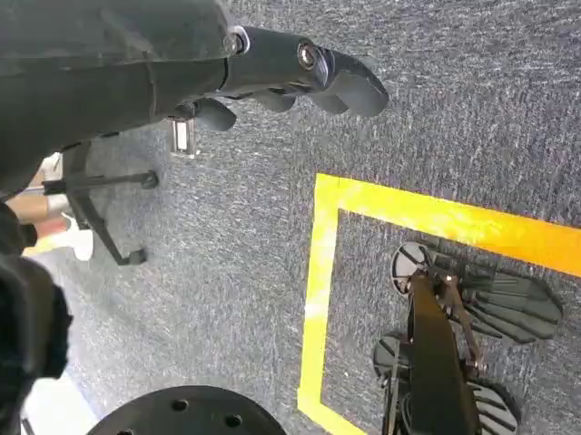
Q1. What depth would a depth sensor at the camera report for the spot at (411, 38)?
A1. Approximately 21.2 inches

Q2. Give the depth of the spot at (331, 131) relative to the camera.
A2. Approximately 25.0 inches

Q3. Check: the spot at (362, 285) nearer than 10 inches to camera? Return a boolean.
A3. False

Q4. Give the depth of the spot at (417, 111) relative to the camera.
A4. Approximately 21.8 inches

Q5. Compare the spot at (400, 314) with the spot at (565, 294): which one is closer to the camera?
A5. The spot at (565, 294)

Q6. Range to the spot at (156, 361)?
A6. Approximately 41.1 inches

